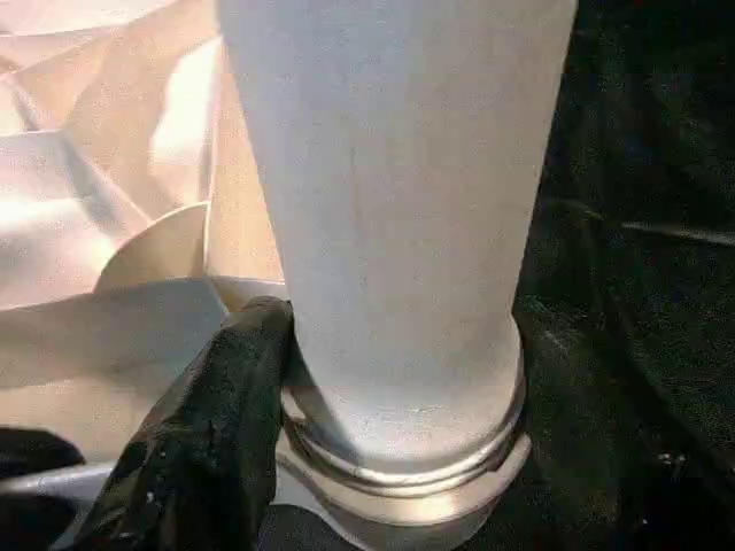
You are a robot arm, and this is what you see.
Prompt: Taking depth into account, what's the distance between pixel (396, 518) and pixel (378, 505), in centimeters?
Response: I get 0.4 cm.

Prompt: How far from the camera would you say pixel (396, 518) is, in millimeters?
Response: Around 81 mm.

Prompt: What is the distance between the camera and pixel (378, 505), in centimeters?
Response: Around 8.2 cm.

